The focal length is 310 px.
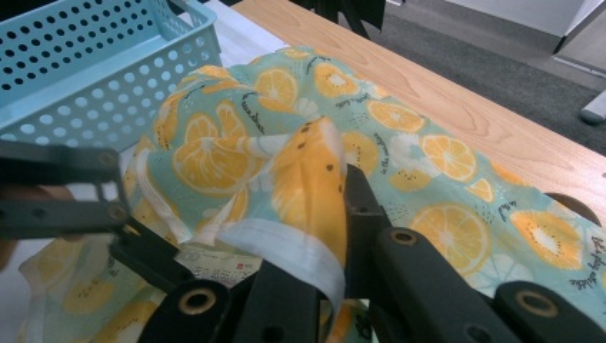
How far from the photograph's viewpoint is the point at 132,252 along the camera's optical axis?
0.330 feet

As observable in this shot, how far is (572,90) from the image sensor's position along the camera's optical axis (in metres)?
1.176

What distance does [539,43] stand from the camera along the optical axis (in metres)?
1.316

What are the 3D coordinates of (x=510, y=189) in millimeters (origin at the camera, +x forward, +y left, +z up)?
(241, -163, -14)

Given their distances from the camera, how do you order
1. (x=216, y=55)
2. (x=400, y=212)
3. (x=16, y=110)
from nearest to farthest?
(x=400, y=212)
(x=216, y=55)
(x=16, y=110)

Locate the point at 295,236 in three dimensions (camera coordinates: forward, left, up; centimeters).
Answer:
(7.3, 0.2, -1.5)

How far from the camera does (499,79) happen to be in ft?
4.118

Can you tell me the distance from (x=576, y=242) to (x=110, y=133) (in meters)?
0.396

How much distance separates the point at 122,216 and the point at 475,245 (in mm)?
221

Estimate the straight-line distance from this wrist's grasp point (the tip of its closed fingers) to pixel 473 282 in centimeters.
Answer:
16.0

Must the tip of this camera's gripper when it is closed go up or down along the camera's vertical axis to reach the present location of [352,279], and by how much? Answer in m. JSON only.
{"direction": "down", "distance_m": 0.021}

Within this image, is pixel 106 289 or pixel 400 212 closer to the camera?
pixel 106 289

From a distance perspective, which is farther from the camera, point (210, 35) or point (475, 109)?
point (475, 109)

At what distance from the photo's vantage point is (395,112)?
27.8 centimetres

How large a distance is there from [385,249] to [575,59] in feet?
5.589

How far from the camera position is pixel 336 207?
81mm

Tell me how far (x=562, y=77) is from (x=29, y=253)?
1646mm

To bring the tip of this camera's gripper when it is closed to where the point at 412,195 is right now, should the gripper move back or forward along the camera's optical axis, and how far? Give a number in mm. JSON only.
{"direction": "forward", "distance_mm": 131}

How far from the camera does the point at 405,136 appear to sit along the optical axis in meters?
0.257

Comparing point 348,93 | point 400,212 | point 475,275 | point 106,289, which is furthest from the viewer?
point 348,93

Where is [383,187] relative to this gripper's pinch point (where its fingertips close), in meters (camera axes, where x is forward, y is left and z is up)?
(0.140, -0.057, -0.007)

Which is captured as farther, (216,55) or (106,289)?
(216,55)

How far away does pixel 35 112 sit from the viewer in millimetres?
246

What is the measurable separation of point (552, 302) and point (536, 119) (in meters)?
1.346

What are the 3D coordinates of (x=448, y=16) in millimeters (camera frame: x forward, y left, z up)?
(1538, -726, 771)

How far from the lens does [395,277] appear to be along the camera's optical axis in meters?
0.061

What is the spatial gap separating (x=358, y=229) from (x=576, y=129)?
1374 mm
